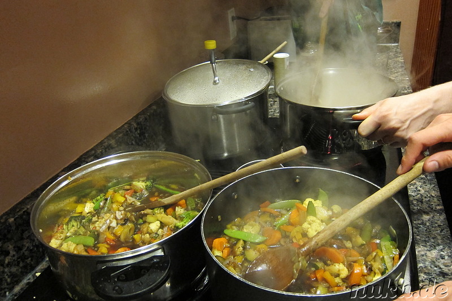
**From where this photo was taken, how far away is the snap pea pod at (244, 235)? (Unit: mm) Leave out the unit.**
793

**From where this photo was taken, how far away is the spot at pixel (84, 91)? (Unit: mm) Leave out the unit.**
880

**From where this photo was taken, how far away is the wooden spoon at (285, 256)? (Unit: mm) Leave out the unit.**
712

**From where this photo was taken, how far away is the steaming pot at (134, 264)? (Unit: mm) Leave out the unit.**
656

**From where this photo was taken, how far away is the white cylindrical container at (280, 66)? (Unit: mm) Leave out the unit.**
1231

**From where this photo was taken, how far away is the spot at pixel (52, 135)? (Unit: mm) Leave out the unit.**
827

